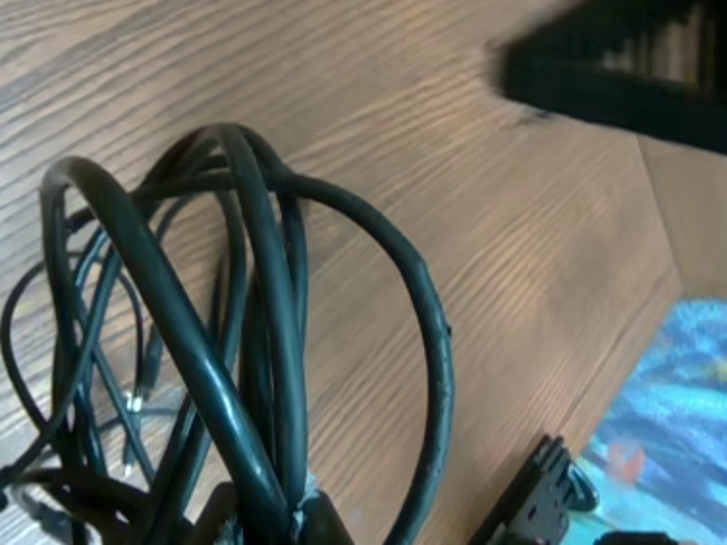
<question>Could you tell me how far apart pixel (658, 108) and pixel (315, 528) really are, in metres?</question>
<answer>Roughly 0.148 metres</answer>
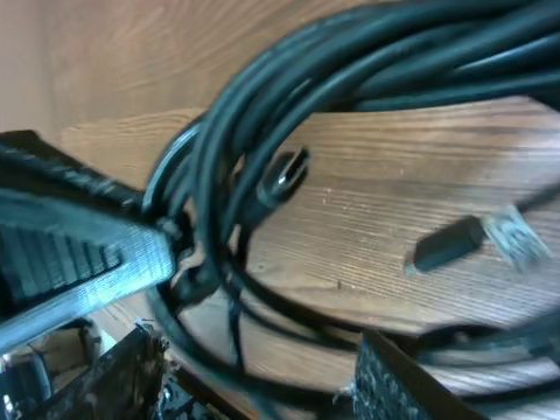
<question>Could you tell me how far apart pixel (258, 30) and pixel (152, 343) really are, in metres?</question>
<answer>Roughly 0.317 metres</answer>
